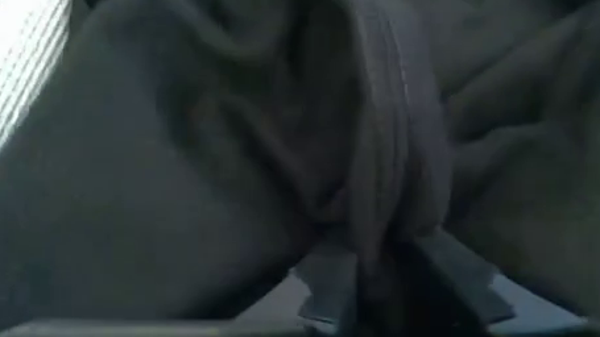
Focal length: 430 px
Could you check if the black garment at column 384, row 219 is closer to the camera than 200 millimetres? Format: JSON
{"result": true}
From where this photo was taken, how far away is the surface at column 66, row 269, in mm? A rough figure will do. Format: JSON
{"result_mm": 116}
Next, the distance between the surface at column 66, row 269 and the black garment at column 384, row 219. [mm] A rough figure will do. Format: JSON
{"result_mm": 85}
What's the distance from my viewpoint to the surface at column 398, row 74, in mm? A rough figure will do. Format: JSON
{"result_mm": 92}
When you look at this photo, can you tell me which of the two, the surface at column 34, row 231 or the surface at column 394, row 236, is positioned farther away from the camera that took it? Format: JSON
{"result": "surface at column 34, row 231"}
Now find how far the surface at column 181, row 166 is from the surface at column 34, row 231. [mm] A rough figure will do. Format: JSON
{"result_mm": 41}
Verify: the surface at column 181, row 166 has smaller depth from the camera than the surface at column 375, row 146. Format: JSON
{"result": false}
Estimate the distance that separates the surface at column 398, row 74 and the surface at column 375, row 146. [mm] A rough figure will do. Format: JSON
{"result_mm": 17}
